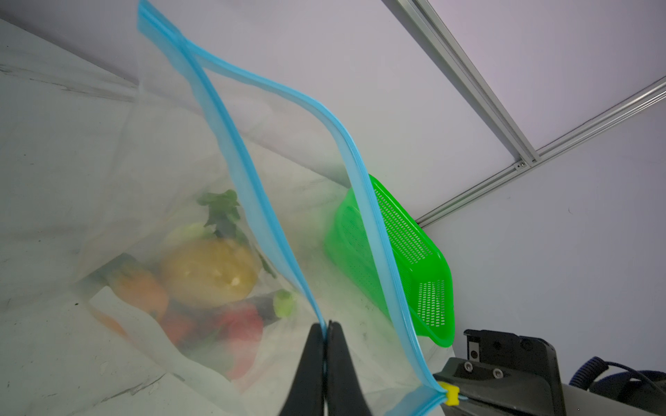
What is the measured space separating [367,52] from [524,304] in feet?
2.33

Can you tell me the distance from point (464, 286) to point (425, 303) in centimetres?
22.9

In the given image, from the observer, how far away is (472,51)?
451mm

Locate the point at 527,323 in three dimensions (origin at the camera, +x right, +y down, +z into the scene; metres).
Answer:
(0.522, 0.287, 0.609)

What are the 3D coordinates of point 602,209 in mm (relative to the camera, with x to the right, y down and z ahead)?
(658, 9, 559)

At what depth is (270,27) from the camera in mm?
408

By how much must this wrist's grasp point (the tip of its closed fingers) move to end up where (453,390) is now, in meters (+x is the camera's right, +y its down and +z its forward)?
(0.077, 0.053, 0.047)

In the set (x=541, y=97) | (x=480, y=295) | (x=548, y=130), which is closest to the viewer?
(x=541, y=97)

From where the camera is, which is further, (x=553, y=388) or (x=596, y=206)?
(x=596, y=206)

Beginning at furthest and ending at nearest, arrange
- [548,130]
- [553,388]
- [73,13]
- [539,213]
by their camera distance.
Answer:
[539,213] > [548,130] > [73,13] > [553,388]

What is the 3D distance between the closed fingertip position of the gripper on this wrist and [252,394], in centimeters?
29.8

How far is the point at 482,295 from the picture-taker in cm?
70.4

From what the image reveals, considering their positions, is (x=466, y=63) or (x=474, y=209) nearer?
(x=466, y=63)

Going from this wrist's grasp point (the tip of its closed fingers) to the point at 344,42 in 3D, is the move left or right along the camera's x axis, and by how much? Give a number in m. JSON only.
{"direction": "right", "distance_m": 0.033}

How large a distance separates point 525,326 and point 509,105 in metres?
0.53

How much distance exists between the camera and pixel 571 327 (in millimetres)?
547

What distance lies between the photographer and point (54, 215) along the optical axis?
28.5 centimetres

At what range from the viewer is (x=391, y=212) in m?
0.65

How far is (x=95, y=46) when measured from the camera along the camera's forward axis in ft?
1.35

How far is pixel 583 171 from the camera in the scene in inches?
23.72

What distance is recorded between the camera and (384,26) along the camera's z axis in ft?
1.37

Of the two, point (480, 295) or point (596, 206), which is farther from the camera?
point (480, 295)

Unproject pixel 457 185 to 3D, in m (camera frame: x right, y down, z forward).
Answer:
(0.434, -0.062, 0.781)

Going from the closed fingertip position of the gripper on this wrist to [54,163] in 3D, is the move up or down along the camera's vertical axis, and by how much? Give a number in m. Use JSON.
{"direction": "up", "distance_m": 0.103}

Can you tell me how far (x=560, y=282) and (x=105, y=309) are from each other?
0.90 m

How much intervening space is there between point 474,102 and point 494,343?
518 mm

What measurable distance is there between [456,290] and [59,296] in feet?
2.94
